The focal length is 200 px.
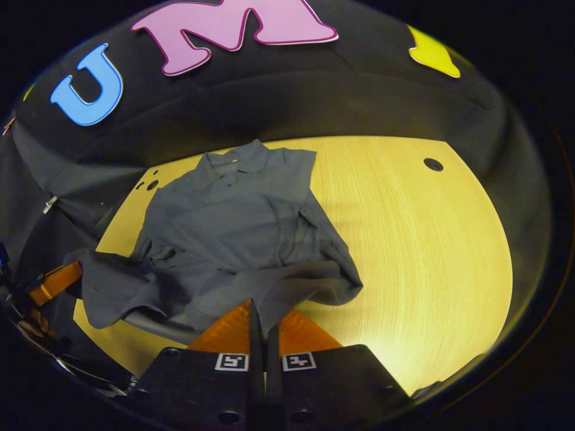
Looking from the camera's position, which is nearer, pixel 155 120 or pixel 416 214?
pixel 416 214

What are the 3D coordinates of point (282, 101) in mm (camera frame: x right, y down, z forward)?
(0, -299, 372)

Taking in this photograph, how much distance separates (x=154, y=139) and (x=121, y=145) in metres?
0.17

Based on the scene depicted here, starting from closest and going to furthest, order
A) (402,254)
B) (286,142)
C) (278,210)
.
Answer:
1. (402,254)
2. (278,210)
3. (286,142)

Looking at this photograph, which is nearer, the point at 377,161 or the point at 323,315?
the point at 323,315

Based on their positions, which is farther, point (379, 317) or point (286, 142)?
point (286, 142)

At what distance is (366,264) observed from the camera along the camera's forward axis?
267 mm

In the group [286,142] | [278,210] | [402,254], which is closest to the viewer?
[402,254]

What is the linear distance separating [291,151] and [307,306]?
398mm

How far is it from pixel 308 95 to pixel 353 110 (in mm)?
120

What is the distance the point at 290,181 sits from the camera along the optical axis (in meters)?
0.39

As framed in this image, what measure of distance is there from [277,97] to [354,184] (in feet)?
0.91

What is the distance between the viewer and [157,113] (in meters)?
0.35

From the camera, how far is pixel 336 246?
0.29m

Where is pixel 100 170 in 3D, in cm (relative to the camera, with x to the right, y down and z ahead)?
(-78.2, -23.6, 50.3)

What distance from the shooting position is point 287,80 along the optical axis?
31.0 cm

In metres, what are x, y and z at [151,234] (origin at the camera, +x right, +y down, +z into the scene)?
(-0.272, 0.044, 0.313)

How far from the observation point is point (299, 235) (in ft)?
1.02

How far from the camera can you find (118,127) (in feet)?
1.16

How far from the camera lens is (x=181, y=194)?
0.44 m

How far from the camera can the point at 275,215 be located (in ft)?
1.07

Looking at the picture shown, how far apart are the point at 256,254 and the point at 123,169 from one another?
0.78 meters

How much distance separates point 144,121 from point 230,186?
35.3 cm
